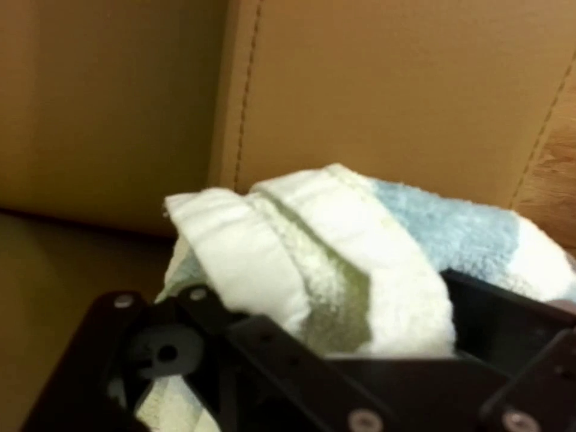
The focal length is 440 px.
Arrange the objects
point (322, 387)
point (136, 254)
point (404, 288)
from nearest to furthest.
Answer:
point (322, 387)
point (404, 288)
point (136, 254)

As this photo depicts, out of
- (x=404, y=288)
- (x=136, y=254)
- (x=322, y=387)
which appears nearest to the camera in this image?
(x=322, y=387)

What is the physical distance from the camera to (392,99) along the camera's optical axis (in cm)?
12.9

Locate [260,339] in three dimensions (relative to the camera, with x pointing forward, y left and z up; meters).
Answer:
(0.094, 0.006, -0.027)

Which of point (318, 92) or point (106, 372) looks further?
point (318, 92)

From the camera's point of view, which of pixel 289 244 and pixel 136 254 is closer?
pixel 289 244

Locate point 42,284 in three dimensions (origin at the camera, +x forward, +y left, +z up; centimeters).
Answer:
(38.5, 22.2, -6.2)

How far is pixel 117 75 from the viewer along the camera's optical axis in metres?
0.352

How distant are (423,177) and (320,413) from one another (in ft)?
0.287

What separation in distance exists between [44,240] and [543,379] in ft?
1.536

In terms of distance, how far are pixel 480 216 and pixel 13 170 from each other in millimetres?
423

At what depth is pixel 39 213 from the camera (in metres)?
0.463

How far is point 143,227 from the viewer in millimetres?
457

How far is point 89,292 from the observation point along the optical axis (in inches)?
15.25

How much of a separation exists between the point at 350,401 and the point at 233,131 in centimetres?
8.9

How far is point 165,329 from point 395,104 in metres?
0.089

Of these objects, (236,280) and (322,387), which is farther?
(236,280)

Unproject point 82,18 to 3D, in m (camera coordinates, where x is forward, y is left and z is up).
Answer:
(0.333, 0.160, 0.153)

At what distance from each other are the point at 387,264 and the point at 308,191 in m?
0.032

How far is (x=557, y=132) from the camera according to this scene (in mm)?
819

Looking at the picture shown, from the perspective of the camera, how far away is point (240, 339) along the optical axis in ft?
0.306

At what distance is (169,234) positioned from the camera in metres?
0.464

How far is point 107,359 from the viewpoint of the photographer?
0.093 m
